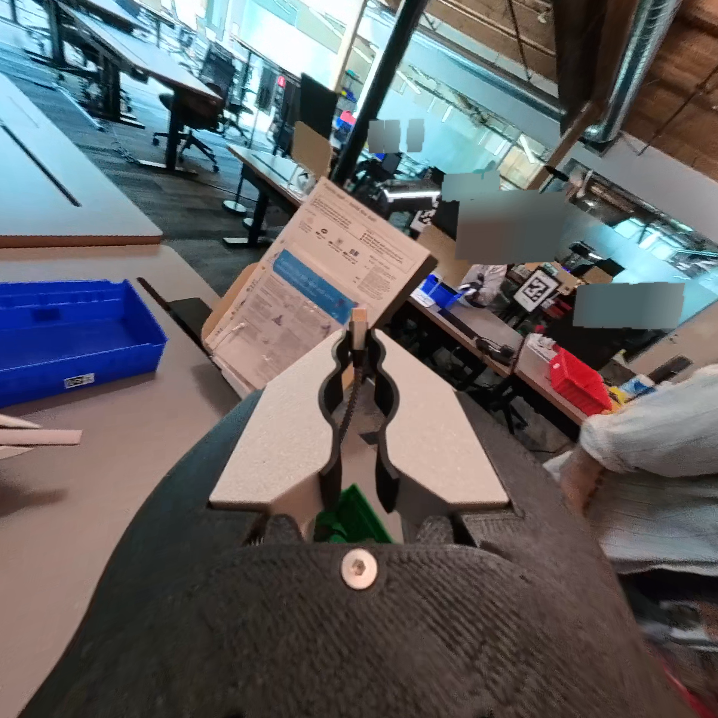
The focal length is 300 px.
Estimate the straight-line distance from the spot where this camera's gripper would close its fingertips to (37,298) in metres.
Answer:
0.784

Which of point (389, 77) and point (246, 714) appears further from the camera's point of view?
point (389, 77)

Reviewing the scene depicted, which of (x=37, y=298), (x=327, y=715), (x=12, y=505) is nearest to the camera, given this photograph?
(x=327, y=715)

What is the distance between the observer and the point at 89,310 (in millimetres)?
671

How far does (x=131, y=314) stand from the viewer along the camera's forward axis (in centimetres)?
70.7

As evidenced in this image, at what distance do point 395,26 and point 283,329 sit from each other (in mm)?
733

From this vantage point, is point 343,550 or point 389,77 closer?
point 343,550

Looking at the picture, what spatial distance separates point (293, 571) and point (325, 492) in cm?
2.4

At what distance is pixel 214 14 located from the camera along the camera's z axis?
461.0 centimetres

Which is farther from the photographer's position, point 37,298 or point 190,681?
point 37,298

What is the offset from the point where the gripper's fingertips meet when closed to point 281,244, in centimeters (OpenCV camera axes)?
(-16.4, -22.9, 48.8)

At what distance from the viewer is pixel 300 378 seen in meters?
0.099

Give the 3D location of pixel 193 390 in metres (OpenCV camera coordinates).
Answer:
(-0.380, 0.073, 0.691)

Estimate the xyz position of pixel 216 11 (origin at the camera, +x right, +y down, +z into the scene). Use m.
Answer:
(-2.178, -5.314, 4.610)

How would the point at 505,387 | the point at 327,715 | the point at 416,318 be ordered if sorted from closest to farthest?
the point at 327,715, the point at 416,318, the point at 505,387

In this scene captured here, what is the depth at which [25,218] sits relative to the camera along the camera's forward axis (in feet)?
2.559

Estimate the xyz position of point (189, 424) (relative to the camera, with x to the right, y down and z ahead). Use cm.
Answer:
(-35.6, 13.8, 63.2)

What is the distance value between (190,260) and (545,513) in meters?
2.582

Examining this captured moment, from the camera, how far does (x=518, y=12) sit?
4.493 metres

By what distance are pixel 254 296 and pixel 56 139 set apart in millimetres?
1213

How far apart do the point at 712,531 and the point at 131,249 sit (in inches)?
58.31

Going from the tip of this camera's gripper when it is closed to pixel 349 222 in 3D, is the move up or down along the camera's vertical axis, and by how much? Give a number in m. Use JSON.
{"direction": "up", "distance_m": 0.267}

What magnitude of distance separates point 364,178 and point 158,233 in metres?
2.399

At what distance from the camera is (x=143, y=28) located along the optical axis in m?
3.091

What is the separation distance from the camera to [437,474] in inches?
2.73

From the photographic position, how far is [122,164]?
269.6cm

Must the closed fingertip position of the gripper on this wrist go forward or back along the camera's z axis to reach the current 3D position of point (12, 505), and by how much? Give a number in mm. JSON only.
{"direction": "forward", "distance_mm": 281}
